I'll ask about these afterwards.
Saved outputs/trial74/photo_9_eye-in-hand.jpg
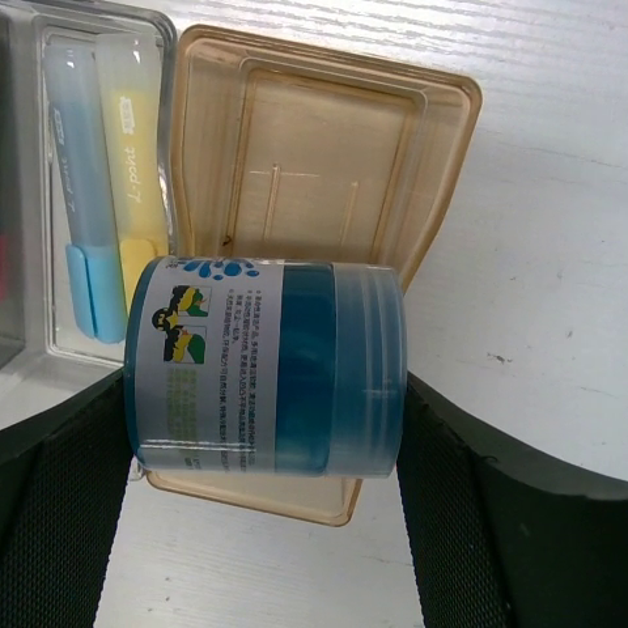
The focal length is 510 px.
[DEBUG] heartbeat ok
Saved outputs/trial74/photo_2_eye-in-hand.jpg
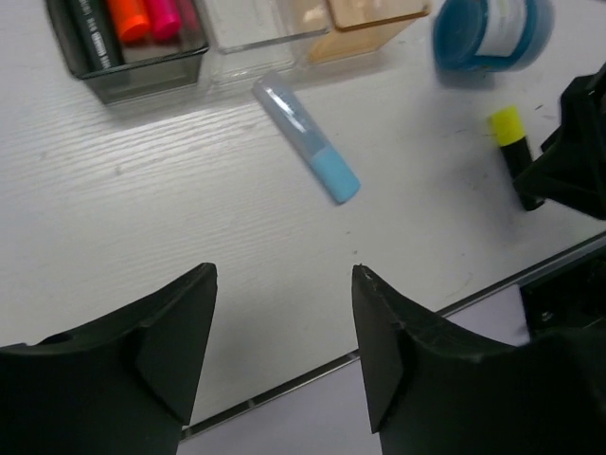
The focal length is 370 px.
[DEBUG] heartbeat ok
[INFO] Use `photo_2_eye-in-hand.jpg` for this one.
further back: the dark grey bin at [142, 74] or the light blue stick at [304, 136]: the light blue stick
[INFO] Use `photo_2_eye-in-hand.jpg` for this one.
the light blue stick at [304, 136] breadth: 26mm
